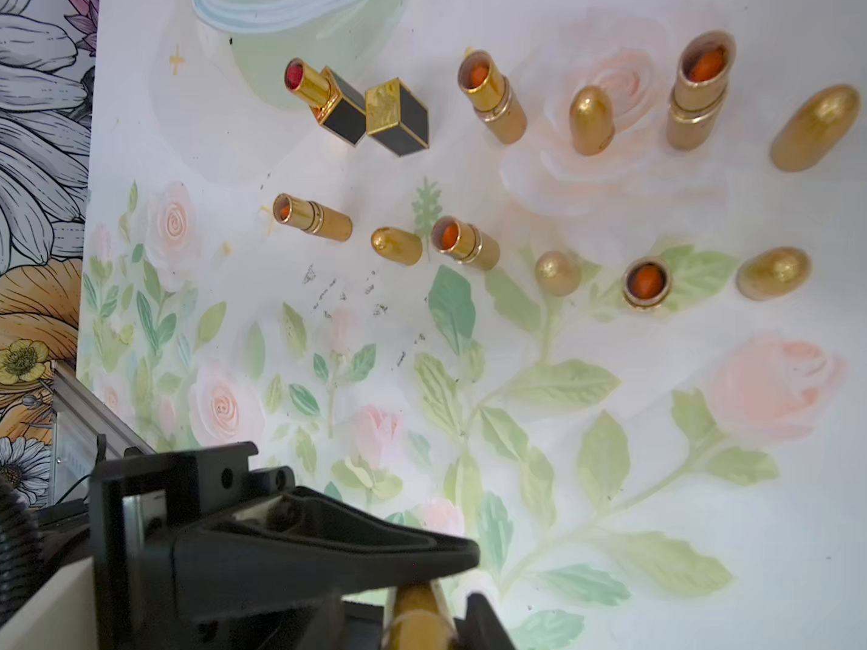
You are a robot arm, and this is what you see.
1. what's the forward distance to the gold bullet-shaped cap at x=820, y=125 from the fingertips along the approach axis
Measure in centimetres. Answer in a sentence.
To be level with the gold bullet-shaped cap at x=820, y=125, the gripper must still advance 11 centimetres.
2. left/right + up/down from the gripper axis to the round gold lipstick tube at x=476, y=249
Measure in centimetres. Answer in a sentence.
In the gripper's own frame, pointing the fingers straight at the round gold lipstick tube at x=476, y=249 calls for a shift of 4 centimetres right and 5 centimetres up.
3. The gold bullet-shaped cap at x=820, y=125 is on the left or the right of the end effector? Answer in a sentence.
Relative to the end effector, the gold bullet-shaped cap at x=820, y=125 falls on the right.
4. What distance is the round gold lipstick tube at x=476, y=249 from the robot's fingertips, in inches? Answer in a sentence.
Measured from the fingertips, the round gold lipstick tube at x=476, y=249 is 7 inches away.
